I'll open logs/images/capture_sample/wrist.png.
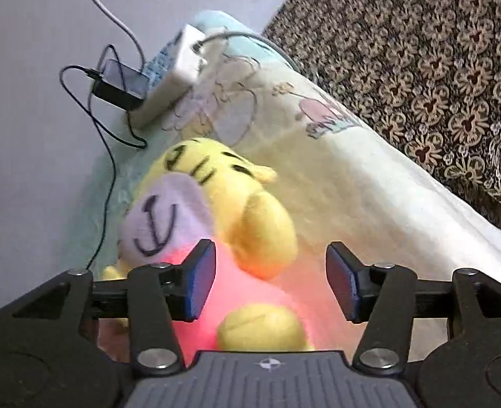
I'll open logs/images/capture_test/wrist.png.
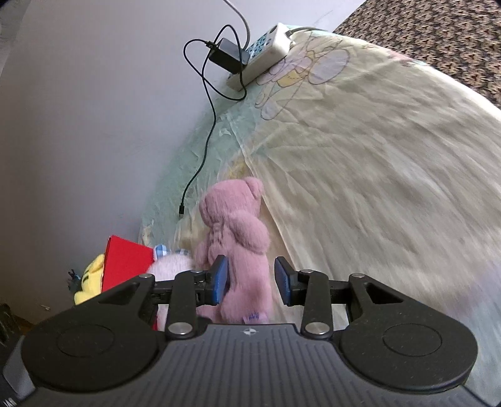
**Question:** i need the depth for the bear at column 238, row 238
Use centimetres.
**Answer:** 19.9

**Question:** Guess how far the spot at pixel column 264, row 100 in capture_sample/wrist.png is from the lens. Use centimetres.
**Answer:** 30.3

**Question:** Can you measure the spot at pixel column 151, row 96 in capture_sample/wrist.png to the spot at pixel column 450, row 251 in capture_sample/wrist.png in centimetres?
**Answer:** 40.2

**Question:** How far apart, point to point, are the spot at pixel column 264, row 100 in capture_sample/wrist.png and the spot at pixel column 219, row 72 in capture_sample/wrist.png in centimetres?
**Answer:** 11.2

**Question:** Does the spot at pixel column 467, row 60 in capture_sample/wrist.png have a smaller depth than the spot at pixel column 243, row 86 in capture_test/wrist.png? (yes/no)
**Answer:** Yes.

